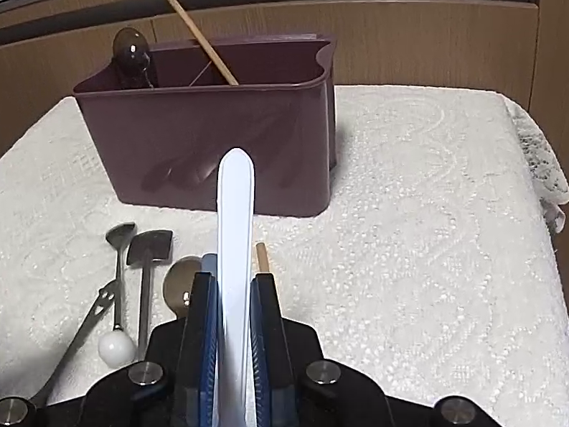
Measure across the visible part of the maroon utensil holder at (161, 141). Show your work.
Actual size ≈ 12.3 cm
Edges: (204, 52), (205, 210)
Size in pixels = √((205 - 204)² + (210 - 52)²) = 158 px
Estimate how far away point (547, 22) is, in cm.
35.0
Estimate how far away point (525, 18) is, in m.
0.36
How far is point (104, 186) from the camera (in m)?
0.39
